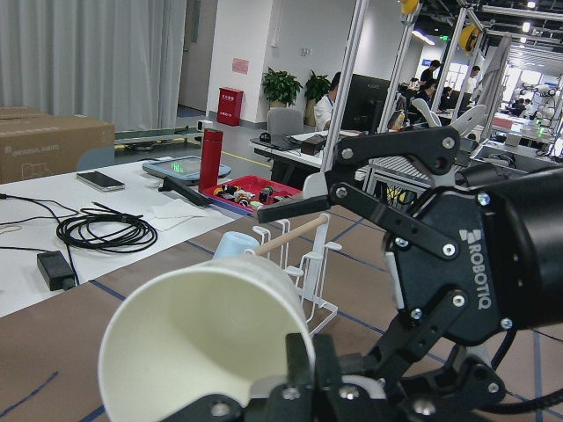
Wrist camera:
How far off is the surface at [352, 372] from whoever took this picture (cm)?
20.5 cm
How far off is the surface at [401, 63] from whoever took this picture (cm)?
183.8 cm
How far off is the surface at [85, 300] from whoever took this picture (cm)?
66.2 cm
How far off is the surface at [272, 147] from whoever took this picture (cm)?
224.4 cm
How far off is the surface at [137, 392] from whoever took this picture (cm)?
17.2 cm
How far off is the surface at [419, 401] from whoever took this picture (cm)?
10.7 cm
